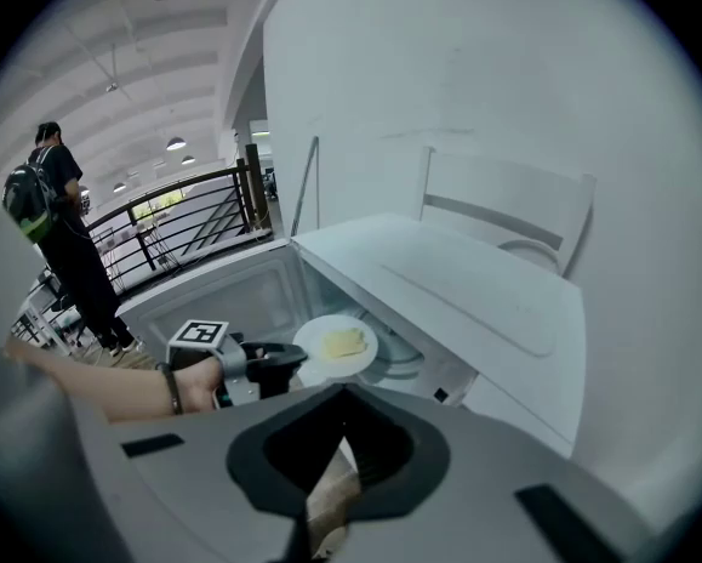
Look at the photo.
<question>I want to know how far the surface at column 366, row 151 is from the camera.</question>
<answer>approximately 52.7 cm</answer>
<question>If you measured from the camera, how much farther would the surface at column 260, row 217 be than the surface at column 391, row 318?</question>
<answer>approximately 217.8 cm</answer>
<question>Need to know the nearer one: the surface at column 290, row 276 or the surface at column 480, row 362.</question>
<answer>the surface at column 480, row 362</answer>
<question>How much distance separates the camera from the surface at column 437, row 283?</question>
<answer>approximately 19.9 cm</answer>
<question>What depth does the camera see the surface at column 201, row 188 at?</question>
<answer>approximately 175.4 cm</answer>
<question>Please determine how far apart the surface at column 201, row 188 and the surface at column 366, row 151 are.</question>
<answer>approximately 235.9 cm</answer>
